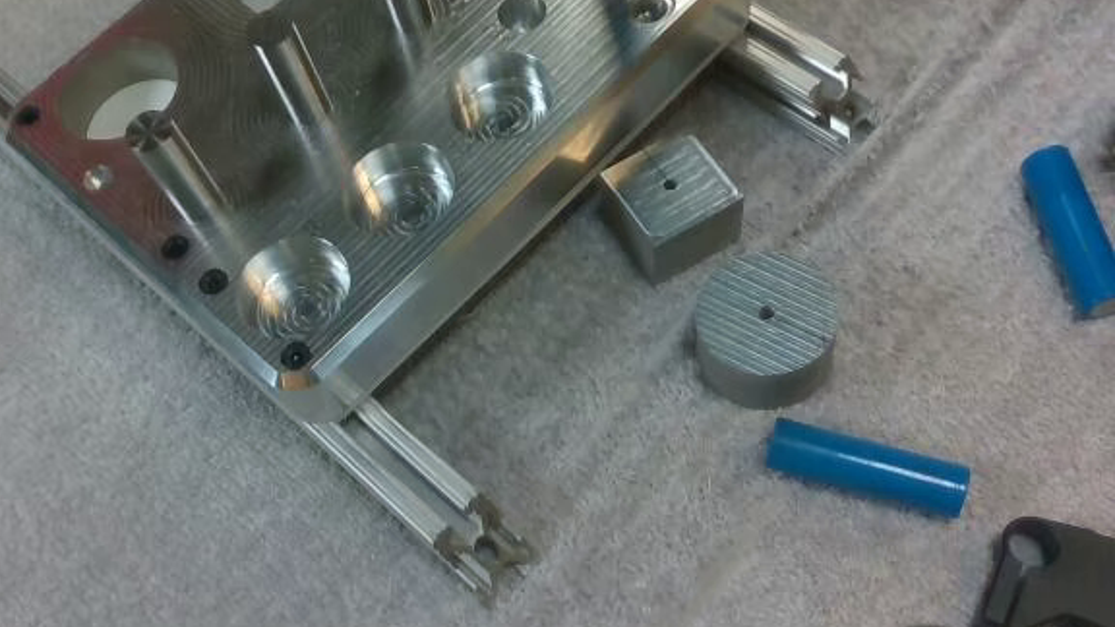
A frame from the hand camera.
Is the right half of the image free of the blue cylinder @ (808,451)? No
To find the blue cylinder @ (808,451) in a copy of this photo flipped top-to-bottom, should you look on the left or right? Right
